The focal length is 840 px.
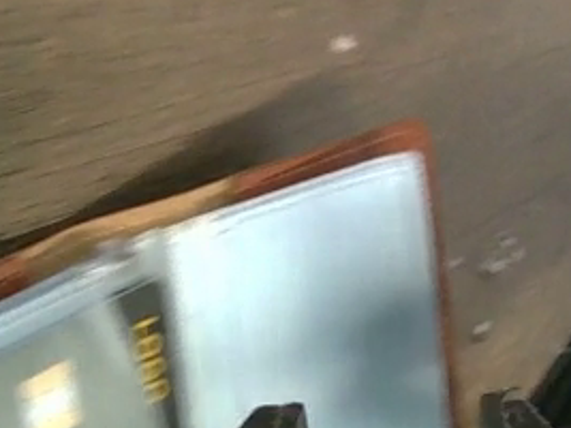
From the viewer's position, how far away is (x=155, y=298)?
149 millimetres

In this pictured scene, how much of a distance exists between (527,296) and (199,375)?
0.208 metres

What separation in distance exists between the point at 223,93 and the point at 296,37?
30 mm

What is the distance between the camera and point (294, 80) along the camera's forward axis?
197 millimetres

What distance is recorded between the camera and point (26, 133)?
5.47 inches

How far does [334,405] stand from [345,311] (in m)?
0.021

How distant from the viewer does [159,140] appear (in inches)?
6.42

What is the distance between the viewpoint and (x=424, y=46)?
25.0cm

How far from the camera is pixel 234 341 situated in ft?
0.545

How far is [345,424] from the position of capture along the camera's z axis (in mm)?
189

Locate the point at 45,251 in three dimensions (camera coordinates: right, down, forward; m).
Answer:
(-0.038, 0.006, 0.140)

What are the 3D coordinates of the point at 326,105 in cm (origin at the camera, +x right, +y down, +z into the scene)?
(1.0, -2.7, 20.8)

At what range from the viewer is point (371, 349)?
0.189 m

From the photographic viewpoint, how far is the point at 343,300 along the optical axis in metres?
0.182

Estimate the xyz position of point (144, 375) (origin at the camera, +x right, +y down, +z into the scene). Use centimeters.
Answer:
(-2.3, 2.7, 14.7)

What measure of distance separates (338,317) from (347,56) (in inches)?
2.82
